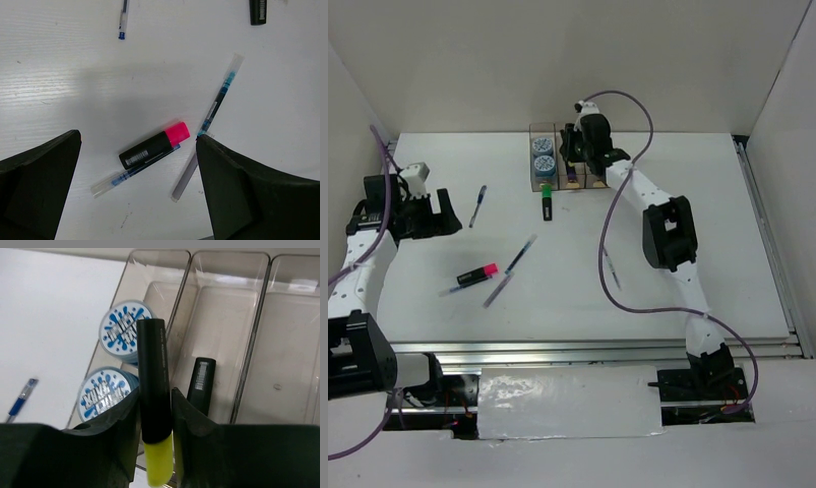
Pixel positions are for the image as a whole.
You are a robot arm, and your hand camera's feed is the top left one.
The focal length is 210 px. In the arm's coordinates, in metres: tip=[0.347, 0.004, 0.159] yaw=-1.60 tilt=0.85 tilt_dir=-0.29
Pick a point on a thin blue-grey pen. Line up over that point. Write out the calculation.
Thin blue-grey pen: at (135, 168)
Going straight down, the gripper lands at: (112, 117)
Error right in the image ≈ 0.031 m
Error up in the image ≈ -0.073 m
Image right, in the arm's axes = (cos(yaw), sin(yaw)) = (cos(-1.60), sin(-1.60)) = (-0.029, -1.000)
Image up, in the arm's axes = (-sin(yaw), cos(yaw)) = (1.000, -0.029)
Move = error right × image right + error up × image up = 0.031 × (-0.029, -1.000) + (-0.073) × (1.000, -0.029) = (-0.074, -0.029) m
Target = tip + move = (0.347, 0.004) + (-0.074, -0.029) = (0.273, -0.025) m
Distance to move = √((-0.074)² + (-0.029)²) = 0.079 m
Lined up to begin with (within 0.02 m)? 0.079 ≥ 0.02, so no
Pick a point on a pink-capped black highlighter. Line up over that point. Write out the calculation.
Pink-capped black highlighter: at (154, 145)
Going straight down, the gripper lands at: (112, 117)
Error right in the image ≈ 0.056 m
Error up in the image ≈ -0.039 m
Image right, in the arm's axes = (cos(yaw), sin(yaw)) = (cos(-1.60), sin(-1.60)) = (-0.029, -1.000)
Image up, in the arm's axes = (-sin(yaw), cos(yaw)) = (1.000, -0.029)
Move = error right × image right + error up × image up = 0.056 × (-0.029, -1.000) + (-0.039) × (1.000, -0.029) = (-0.041, -0.055) m
Target = tip + move = (0.347, 0.004) + (-0.041, -0.055) = (0.306, -0.051) m
Distance to move = √((-0.041)² + (-0.055)²) = 0.069 m
Lined up to begin with (within 0.02 m)? 0.069 ≥ 0.02, so no
